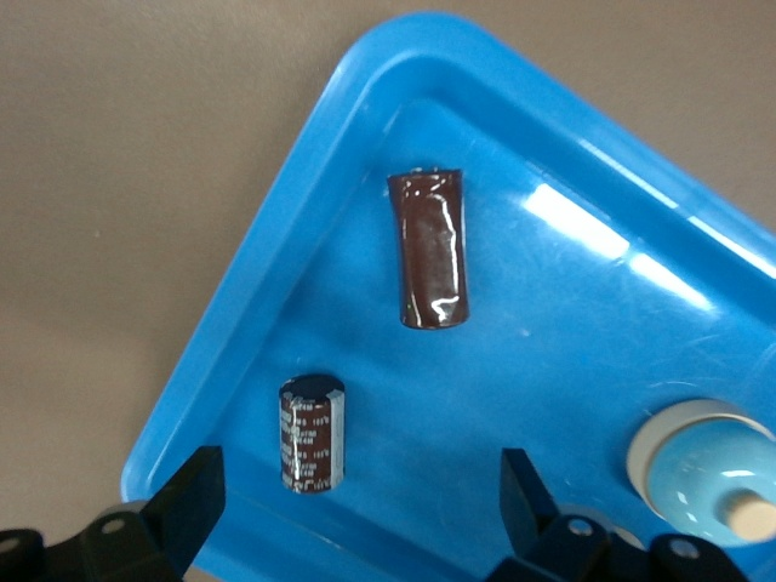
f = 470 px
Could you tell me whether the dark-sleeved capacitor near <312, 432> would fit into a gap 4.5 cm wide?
yes

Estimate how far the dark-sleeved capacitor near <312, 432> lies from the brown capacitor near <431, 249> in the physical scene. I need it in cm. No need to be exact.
They're about 9 cm apart.

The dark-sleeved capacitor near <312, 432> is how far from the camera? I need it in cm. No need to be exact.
Estimated at 20 cm.

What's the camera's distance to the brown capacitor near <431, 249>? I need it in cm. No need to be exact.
The brown capacitor near <431, 249> sits about 18 cm away.

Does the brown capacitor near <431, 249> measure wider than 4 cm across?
no

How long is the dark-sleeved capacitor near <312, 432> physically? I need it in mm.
It comes to about 52 mm.

